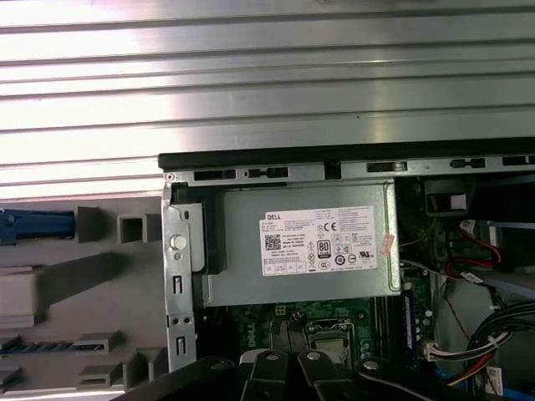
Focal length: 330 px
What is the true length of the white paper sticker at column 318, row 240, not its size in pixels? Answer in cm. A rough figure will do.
8 cm
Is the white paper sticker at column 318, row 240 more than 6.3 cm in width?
No
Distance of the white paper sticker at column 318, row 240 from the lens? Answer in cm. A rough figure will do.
22 cm
